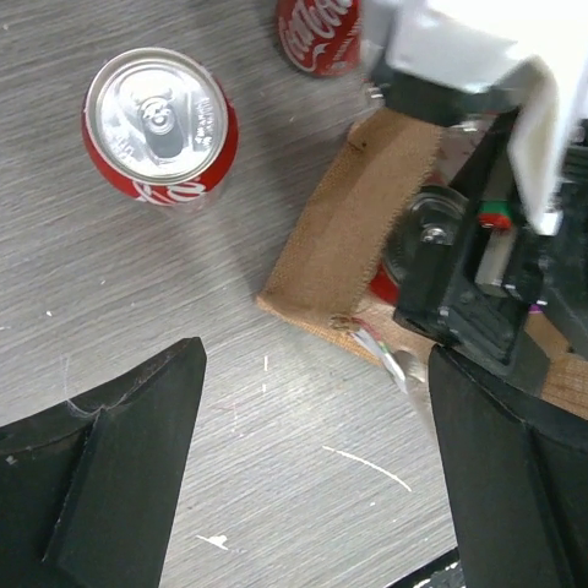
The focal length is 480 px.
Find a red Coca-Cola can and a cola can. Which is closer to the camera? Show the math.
Red Coca-Cola can: at (317, 30), depth ~ 25.3 cm
Cola can: at (159, 121), depth ~ 19.1 cm
Compare the depths: 19.1 < 25.3
Closer to the camera: cola can
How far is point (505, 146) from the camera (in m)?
0.133
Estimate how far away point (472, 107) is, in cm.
9.2
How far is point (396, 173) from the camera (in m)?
0.201
